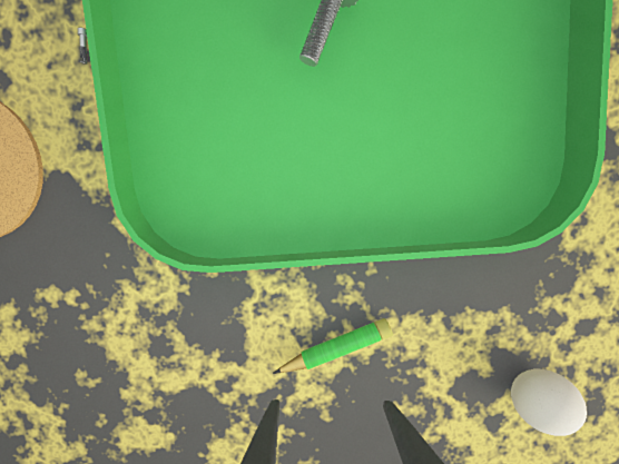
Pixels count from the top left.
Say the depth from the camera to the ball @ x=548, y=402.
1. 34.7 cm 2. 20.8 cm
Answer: 2.
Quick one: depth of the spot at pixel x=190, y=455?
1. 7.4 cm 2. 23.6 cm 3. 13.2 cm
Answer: 2.
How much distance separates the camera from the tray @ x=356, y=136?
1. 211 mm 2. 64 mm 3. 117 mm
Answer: 1.
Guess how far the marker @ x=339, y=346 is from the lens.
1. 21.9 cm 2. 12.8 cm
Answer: 1.
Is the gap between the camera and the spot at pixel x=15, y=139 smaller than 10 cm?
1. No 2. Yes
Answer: 1.
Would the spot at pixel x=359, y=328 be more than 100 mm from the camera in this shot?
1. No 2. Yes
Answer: 2.
